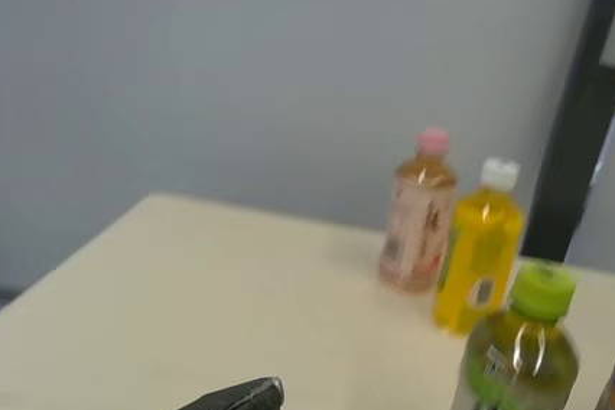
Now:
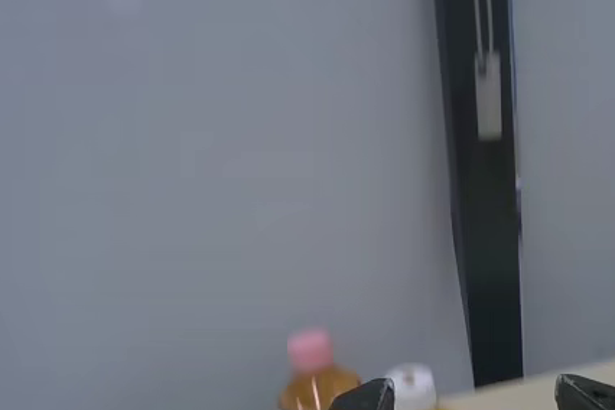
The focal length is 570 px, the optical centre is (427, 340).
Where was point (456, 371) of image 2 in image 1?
hidden
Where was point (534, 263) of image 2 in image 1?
[603, 189]
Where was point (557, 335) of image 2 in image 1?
[598, 259]
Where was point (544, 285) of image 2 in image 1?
[604, 211]
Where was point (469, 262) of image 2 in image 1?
[553, 165]
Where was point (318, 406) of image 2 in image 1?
[426, 180]
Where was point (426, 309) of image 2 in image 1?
hidden
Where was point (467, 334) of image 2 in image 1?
[527, 228]
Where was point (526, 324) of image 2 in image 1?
[577, 239]
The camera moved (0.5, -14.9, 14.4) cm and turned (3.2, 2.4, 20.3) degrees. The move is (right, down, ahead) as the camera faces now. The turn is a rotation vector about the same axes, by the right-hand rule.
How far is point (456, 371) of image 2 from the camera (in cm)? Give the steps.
Match in image 1: hidden, so can't triangulate
Depth by eye ≈ 74.1 cm
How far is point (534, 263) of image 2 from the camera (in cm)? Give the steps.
Match in image 1: (603, 189)
Lens distortion: small
Without the rotation = (603, 189) rotated by (-3.2, -2.4, -20.3) degrees = (519, 177)
Parallax in y = 177 - 263 = -86 px
Pixels from centre = 177 - 340 = -163 px
Depth = (focal length × move down - pixels from centre × move ahead) / parallax = (570 × (-14.9) - (-163) × 14.4) / (-86) = (-8493 - (-2347.2)) / (-86) = -6145.8 / (-86) = 71.5 cm
